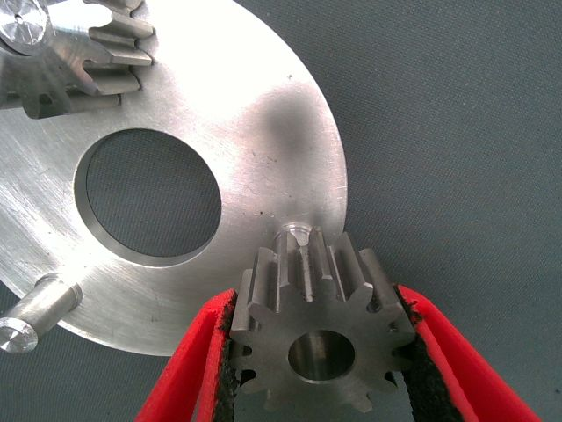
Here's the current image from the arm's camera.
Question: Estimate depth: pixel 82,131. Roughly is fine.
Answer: 0.10 metres.

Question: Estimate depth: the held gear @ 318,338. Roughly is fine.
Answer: 0.08 metres.

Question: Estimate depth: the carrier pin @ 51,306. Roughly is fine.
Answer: 0.11 metres.

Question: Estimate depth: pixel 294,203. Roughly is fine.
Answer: 0.11 metres.

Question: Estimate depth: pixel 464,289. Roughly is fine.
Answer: 0.13 metres.

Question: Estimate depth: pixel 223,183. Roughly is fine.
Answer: 0.11 metres.

